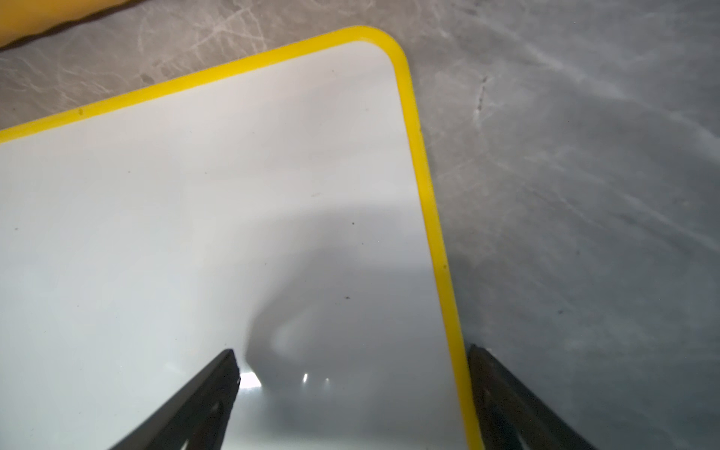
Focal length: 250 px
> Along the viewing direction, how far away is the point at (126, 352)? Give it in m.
around 0.112 meters
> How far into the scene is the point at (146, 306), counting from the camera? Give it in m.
around 0.112 meters
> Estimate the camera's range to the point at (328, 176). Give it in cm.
around 10.4 centimeters
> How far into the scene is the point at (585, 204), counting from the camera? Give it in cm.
around 9.3 centimeters
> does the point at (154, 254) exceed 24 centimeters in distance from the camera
nope
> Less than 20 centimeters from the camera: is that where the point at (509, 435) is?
yep
